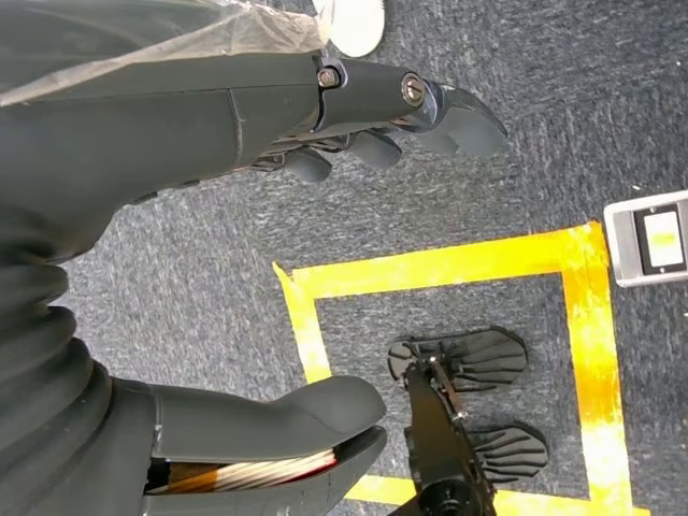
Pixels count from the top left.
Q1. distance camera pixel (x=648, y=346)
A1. ~61.9 cm

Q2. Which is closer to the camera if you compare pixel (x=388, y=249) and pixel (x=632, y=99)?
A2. pixel (x=632, y=99)

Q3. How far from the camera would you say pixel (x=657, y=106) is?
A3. ~54.9 cm

